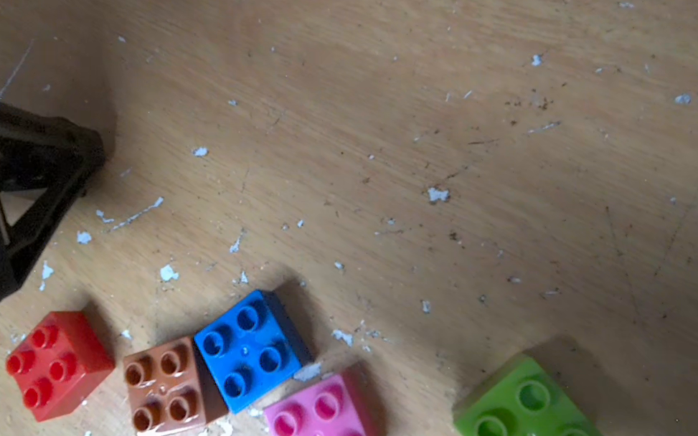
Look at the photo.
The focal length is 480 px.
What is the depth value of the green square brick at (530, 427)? 15.4 centimeters
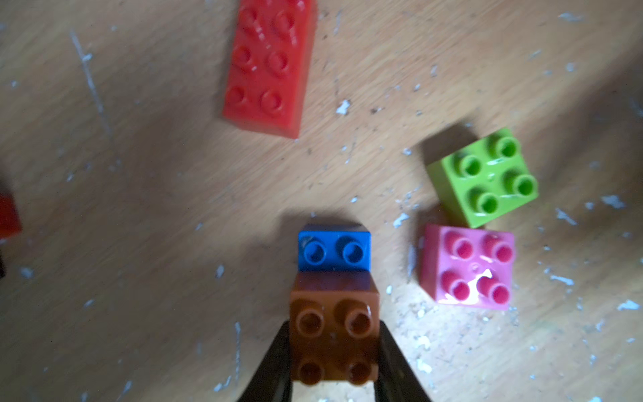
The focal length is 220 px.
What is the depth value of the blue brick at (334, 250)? 9.4 centimeters
